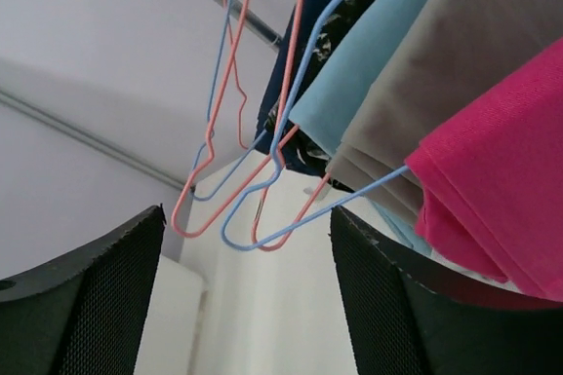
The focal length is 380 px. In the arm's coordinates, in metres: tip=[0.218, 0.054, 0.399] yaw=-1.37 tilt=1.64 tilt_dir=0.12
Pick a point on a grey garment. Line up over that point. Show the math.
Grey garment: at (496, 8)
Where the gripper would land: below the picture
Gap right in the picture ≈ 0.132 m
Gap up in the picture ≈ 0.229 m
Picture right, in the arm's axes = (cos(yaw), sin(yaw)) = (cos(-1.37), sin(-1.37)) = (0.199, -0.980)
Picture up, in the arm's axes = (-sin(yaw), cos(yaw)) = (0.980, 0.199)
Move = gap right × picture right + gap up × picture up = 0.132 × (0.199, -0.980) + 0.229 × (0.980, 0.199) = (0.251, -0.084) m
Target = tip + move = (0.218, 0.054) + (0.251, -0.084) = (0.469, -0.030) m
Distance to move = √(0.251² + (-0.084)²) = 0.265 m
Lined up before moving (within 0.02 m)? 0.265 ≥ 0.02, so no
